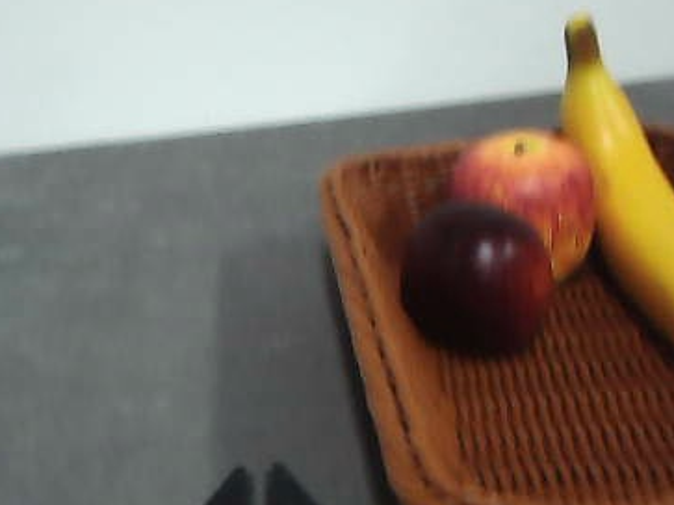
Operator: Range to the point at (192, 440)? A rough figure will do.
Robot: Maybe 14 inches.
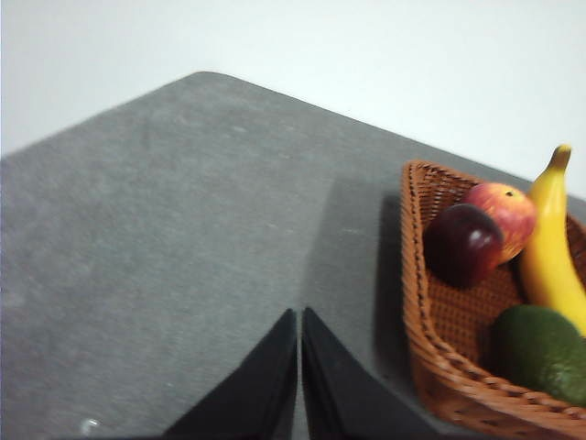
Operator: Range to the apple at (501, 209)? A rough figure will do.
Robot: Maybe 15 inches.
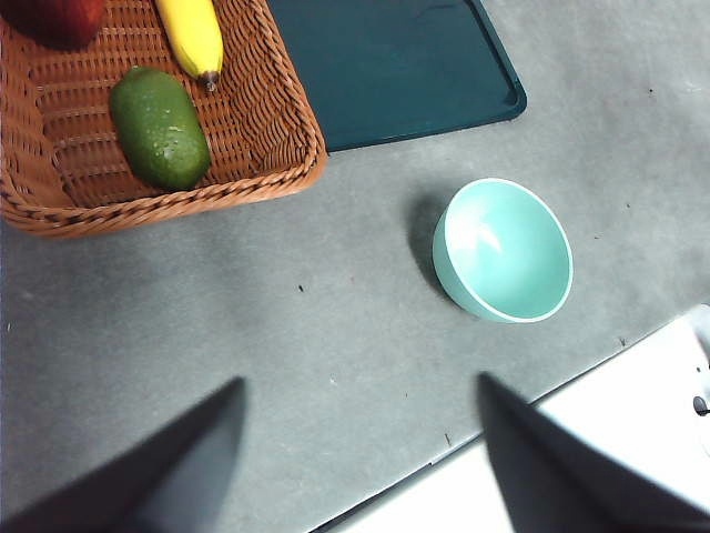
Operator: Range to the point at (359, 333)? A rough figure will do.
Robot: Maybe 15 inches.
